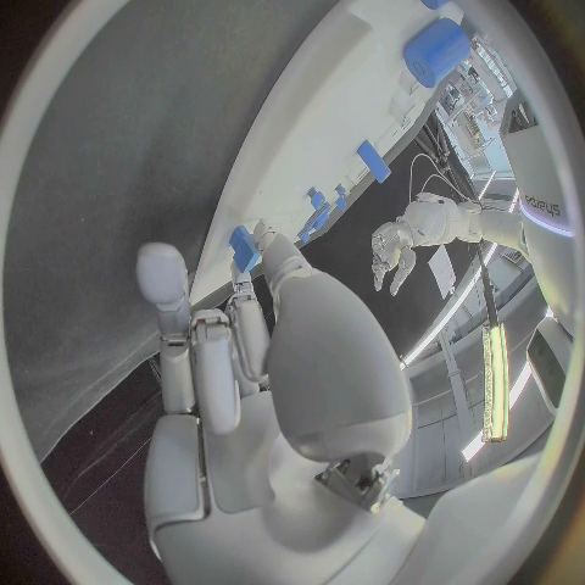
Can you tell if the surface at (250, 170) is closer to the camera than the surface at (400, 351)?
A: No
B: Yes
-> B
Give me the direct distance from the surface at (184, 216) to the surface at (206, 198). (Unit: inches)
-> 0.6 inches.
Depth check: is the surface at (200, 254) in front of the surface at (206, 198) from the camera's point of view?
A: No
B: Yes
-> A
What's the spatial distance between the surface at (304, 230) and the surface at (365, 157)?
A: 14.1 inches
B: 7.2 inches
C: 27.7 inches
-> B
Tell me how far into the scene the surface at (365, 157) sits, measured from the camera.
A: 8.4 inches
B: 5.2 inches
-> B
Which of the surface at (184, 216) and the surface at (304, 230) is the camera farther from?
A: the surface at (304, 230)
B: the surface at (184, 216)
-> A
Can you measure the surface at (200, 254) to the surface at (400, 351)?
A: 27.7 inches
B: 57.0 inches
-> B
